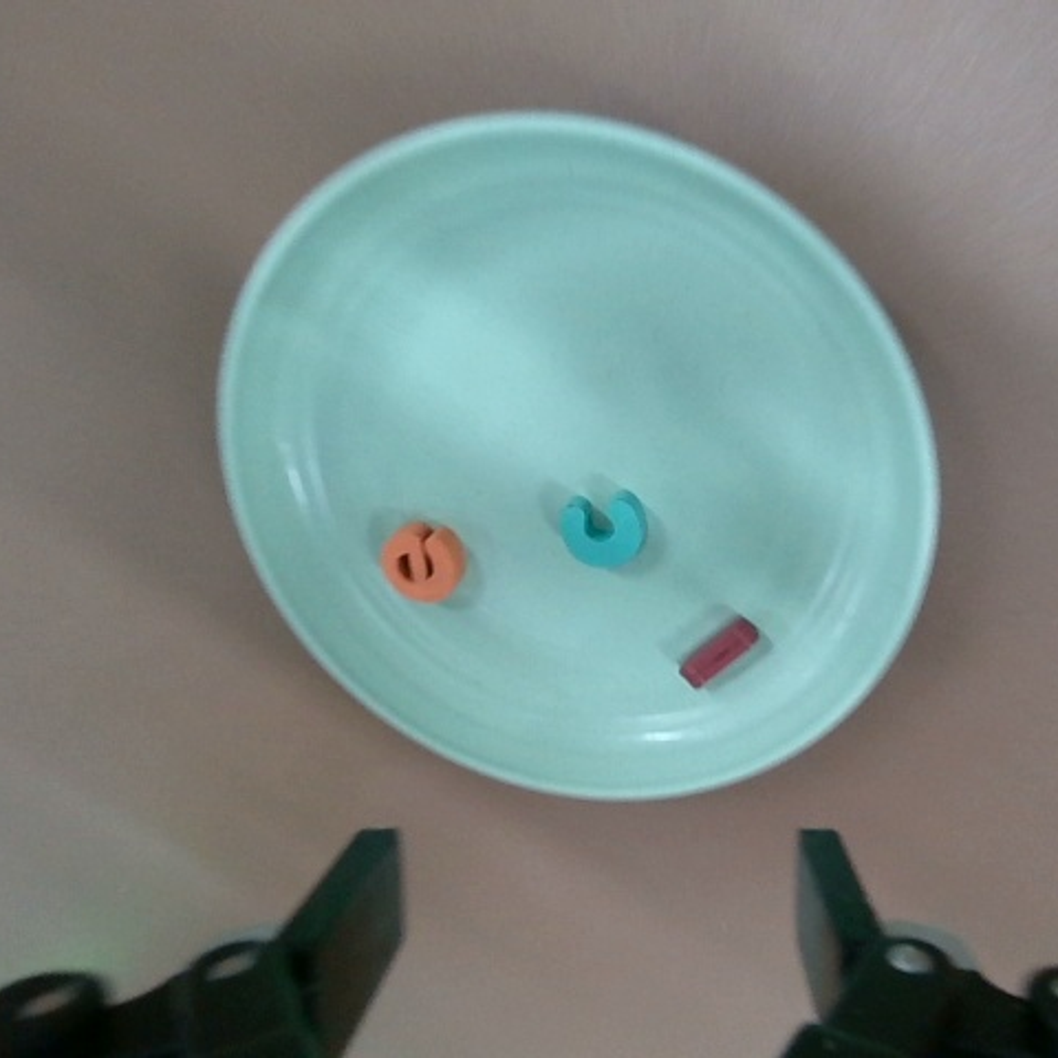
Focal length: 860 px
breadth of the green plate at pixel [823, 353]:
19.4 cm
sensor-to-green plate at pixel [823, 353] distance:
21.7 cm
